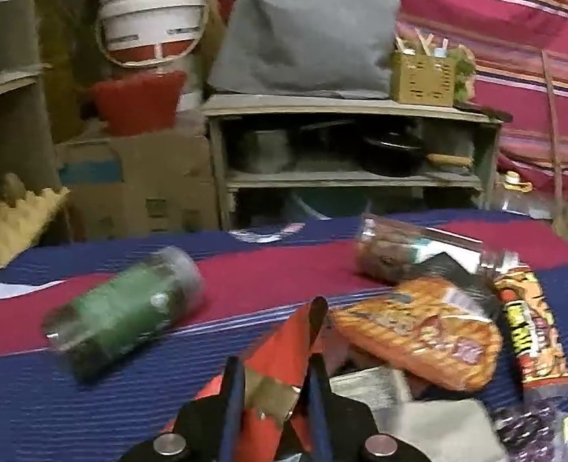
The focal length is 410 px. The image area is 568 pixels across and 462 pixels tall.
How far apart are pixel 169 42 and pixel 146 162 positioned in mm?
382

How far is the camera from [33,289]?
1.146ft

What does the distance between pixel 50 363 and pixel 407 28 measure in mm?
1326

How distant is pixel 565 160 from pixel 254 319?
1667 mm

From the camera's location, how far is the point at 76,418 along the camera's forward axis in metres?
0.234

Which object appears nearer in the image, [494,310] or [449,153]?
[494,310]

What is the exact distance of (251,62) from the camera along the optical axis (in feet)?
3.381

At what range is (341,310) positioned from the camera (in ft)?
1.017

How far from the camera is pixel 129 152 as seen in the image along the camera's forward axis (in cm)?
80.5

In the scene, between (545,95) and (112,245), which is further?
(545,95)

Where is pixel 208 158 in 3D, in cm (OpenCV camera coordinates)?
(-15.4, -15.0, 81.5)

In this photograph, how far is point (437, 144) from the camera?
1064mm

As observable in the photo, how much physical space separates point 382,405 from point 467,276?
0.124 m

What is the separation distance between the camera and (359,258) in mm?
371

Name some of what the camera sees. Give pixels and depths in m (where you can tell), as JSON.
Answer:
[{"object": "long orange wrapper", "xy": [534, 339], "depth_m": 0.239}, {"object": "orange snack bag", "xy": [419, 339], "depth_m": 0.246}, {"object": "beige napkin", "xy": [453, 432]}, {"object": "green jar", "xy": [122, 314], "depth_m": 0.276}, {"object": "clear jar", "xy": [396, 249]}]

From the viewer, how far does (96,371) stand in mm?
262

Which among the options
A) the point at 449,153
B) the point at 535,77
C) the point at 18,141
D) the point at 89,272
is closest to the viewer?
the point at 89,272

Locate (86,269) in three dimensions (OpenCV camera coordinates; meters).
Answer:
(-0.202, 0.036, 0.380)
